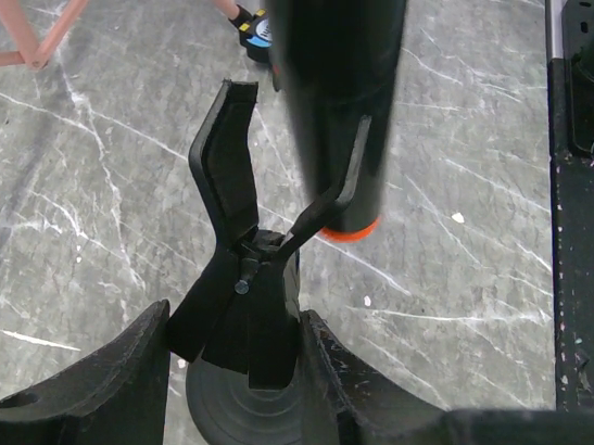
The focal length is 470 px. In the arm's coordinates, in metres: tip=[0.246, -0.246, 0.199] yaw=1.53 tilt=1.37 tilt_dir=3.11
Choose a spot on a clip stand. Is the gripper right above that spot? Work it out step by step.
Clip stand: pixel (235, 320)
Where the gripper would land: (239, 318)
Offset right in the picture: about 0.000 m
Offset up in the picture: about -0.004 m
Picture right, in the arm's axes = (cos(yaw), sin(yaw)) = (cos(1.53), sin(1.53)) = (0.041, 0.999)
Picture up, in the arm's axes = (-sin(yaw), cos(yaw)) = (-0.999, 0.041)
Move = offset right * picture right + offset up * picture up = 0.000 * (0.041, 0.999) + (-0.004) * (-0.999, 0.041) = (0.004, 0.000) m
Target = tip + move = (0.246, -0.246) + (0.004, 0.000) = (0.250, -0.246) m
Distance to move = sqrt(0.004^2 + 0.000^2) = 0.004 m
Lined up (within 0.02 m)? 0.004 < 0.02, so yes
